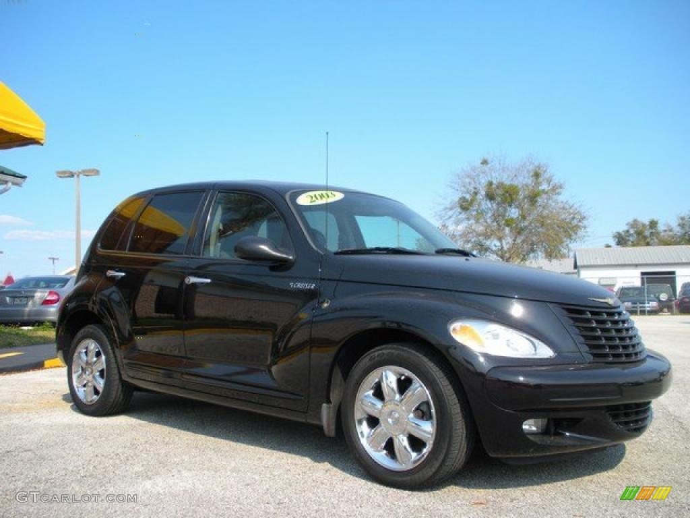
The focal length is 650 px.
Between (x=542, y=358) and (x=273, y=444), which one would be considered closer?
(x=542, y=358)

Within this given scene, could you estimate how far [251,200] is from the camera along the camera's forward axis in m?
4.60

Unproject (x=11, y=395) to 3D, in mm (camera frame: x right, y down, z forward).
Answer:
(-3213, 1313, 6215)

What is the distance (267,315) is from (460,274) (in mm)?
1281

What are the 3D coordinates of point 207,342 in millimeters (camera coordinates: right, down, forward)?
(-933, 571, 4395)

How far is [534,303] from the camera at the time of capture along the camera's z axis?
3.35m

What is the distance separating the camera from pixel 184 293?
181 inches

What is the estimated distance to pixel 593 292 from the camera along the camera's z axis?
361 centimetres

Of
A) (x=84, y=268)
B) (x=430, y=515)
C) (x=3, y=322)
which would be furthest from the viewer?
(x=3, y=322)

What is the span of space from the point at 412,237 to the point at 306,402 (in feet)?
4.72

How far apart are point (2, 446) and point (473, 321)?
325 centimetres

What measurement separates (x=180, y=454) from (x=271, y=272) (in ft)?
4.27

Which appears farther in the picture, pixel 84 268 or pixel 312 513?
pixel 84 268

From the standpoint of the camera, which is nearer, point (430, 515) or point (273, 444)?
point (430, 515)

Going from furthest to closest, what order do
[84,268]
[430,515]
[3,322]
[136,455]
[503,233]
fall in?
[503,233] > [3,322] > [84,268] > [136,455] > [430,515]

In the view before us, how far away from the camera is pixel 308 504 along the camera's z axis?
10.6 ft

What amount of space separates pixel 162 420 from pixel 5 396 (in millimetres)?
2023

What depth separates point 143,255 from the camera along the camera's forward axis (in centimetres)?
507

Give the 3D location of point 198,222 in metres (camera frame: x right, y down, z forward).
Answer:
(-1.09, -0.27, 4.81)

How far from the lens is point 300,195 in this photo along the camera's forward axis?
450 centimetres

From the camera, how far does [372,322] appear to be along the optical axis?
3545mm

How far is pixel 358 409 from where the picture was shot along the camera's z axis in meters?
3.59

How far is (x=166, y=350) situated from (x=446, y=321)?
2.29 metres
